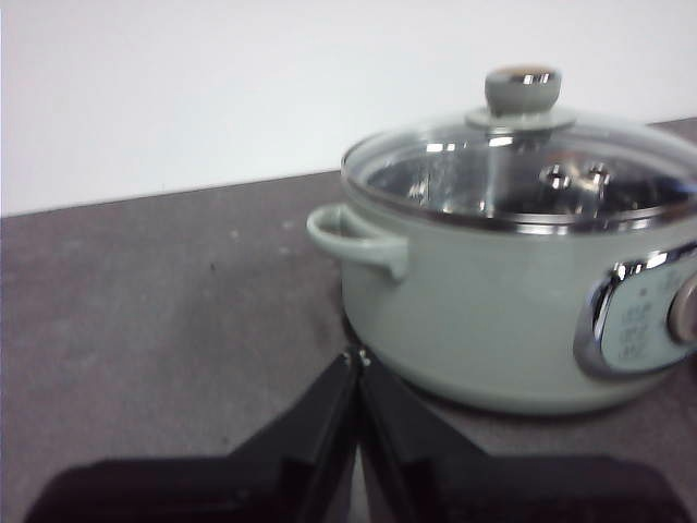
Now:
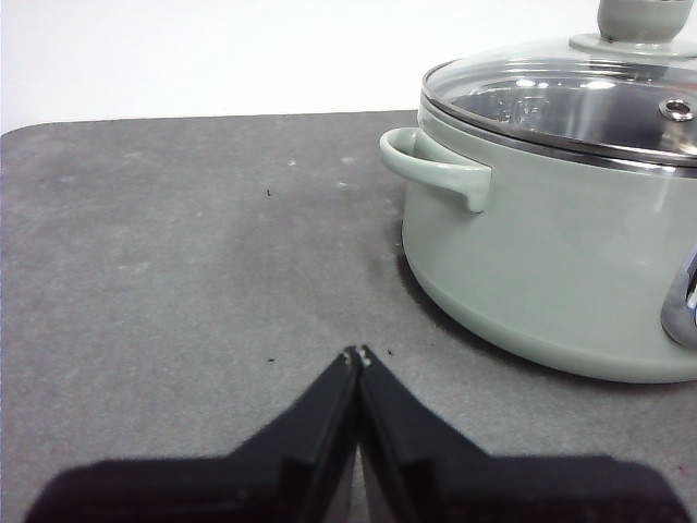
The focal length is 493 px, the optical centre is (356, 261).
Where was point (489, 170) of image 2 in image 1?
[405, 242]
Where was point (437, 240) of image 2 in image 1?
[372, 304]
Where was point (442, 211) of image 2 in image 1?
[372, 278]
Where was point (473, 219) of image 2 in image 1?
[399, 284]
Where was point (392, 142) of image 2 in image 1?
[318, 222]
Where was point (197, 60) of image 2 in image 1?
[132, 143]
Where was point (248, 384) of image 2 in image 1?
hidden
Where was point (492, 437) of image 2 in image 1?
hidden
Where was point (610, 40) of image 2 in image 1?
[498, 115]
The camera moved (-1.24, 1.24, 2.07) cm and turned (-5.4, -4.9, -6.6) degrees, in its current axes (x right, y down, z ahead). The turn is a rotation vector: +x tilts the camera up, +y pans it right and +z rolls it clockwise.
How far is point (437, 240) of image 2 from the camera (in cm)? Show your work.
Same point in image 1: (372, 304)
Lens distortion: small
Corrected for the turn = (372, 304) rotated by (5.4, 4.9, 6.6) degrees = (412, 262)
Parallax in x = 412 - 437 = -25 px
Pixels from centre = 412 - 356 = 56 px
Depth = (focal length * move right - pixels from centre * move ahead) / parallax = (493 * (-1.24) - 56 * 2.07) / (-25) = (-611.32 - 115.92) / (-25) = -727.24 / (-25) = 29.1 cm
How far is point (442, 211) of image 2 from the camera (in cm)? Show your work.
Same point in image 1: (372, 278)
Lens distortion: small
Corrected for the turn = (372, 278) rotated by (5.4, 4.9, 6.6) degrees = (415, 236)
Parallax in x = 415 - 442 = -27 px
Pixels from centre = 415 - 356 = 59 px
Depth = (focal length * move right - pixels from centre * move ahead) / parallax = (493 * (-1.24) - 59 * 2.07) / (-27) = (-611.32 - 122.13) / (-27) = -733.45 / (-27) = 27.2 cm
